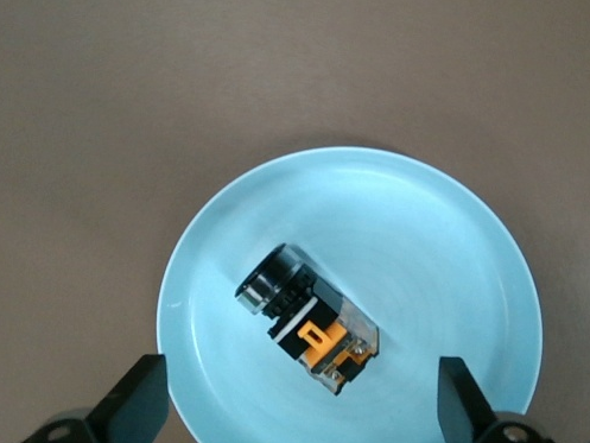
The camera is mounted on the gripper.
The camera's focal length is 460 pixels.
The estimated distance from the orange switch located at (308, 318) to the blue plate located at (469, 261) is 8 cm.
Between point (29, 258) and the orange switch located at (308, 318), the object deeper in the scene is point (29, 258).
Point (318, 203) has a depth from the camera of 23 cm.
